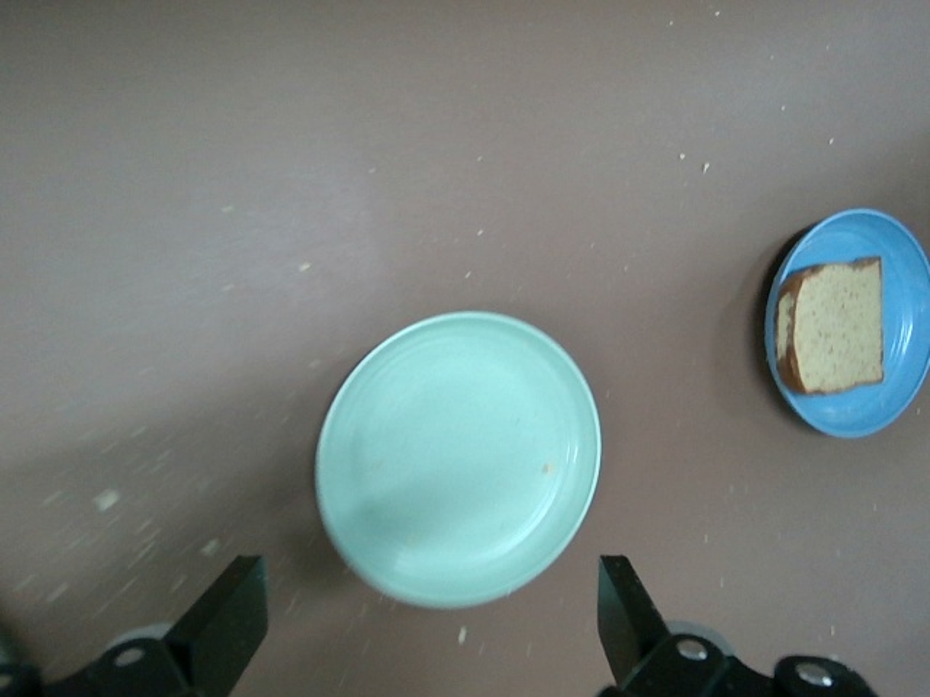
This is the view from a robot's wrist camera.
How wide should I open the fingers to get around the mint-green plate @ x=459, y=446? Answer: around 20.0 centimetres
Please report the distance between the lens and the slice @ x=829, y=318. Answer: around 45.4 centimetres
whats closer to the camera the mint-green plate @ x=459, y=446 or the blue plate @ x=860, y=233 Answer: the mint-green plate
